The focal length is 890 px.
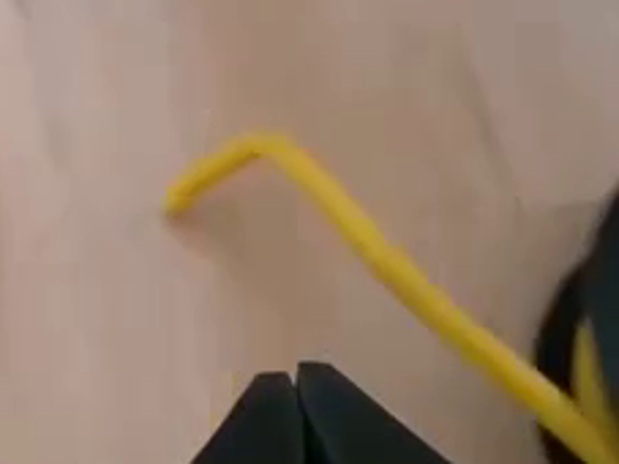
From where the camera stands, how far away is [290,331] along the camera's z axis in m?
0.145

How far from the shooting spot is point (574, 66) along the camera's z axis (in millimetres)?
171

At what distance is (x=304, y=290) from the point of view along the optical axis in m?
0.148

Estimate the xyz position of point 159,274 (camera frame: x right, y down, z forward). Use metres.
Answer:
(-0.026, 0.007, 0.148)

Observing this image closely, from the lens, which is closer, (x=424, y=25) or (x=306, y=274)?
(x=306, y=274)

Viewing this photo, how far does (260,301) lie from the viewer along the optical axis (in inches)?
5.77

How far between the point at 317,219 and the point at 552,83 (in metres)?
0.052

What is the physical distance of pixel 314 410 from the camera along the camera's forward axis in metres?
0.091

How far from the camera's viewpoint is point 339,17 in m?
0.174

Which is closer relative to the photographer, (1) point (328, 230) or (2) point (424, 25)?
(1) point (328, 230)

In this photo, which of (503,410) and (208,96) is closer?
(503,410)

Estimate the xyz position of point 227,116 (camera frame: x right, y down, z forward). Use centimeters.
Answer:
(-1.5, -2.1, 16.3)

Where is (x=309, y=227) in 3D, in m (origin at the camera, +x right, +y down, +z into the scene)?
(0.000, -0.001, 0.153)

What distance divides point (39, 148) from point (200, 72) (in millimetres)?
33

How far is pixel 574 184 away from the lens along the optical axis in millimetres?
159

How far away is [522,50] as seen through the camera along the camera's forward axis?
17.2 cm

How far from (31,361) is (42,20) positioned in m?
0.071

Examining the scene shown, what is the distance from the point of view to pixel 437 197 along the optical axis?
0.515 feet

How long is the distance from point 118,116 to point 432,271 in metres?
0.064

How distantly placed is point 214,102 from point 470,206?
50 mm

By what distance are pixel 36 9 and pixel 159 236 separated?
57mm
